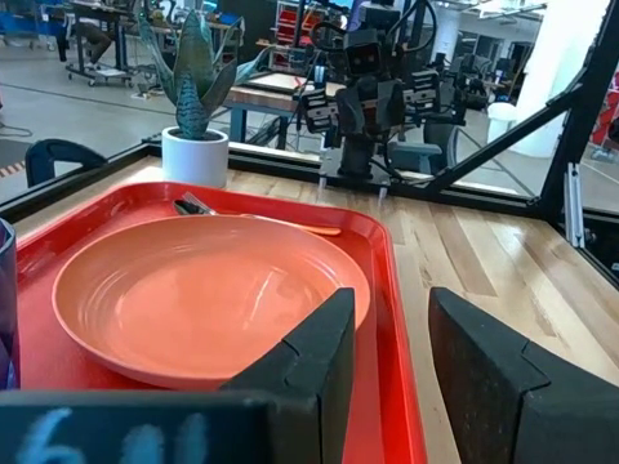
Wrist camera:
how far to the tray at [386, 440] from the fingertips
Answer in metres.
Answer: 0.196 m
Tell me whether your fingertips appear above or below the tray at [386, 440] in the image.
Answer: above
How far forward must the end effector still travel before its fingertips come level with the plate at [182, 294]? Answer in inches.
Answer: 9.6 in
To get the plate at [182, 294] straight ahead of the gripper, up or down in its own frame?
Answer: down
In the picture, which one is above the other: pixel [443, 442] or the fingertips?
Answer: the fingertips
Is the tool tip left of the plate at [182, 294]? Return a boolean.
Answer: false
